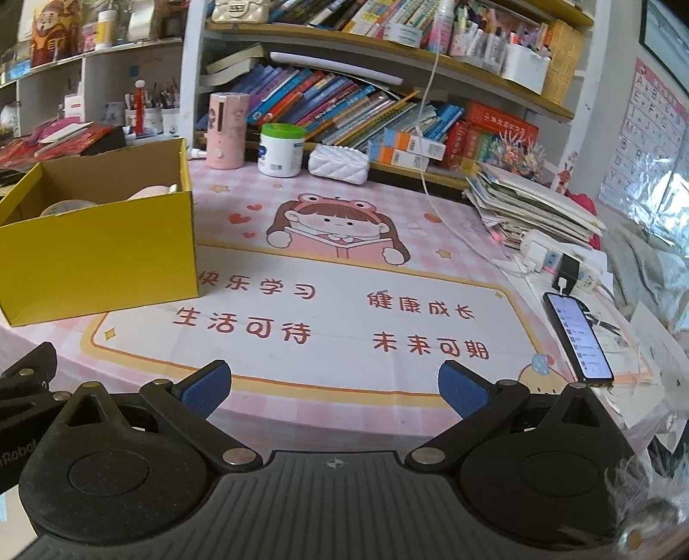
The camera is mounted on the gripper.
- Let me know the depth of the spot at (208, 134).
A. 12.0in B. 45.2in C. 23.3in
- C
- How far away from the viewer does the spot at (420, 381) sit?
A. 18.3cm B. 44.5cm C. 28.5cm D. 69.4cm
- C
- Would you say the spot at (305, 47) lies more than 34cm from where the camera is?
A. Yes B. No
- A
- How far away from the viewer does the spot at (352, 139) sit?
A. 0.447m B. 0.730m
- B
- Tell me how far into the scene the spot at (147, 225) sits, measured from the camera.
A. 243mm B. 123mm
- A
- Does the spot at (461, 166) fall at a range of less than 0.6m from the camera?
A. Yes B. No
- B
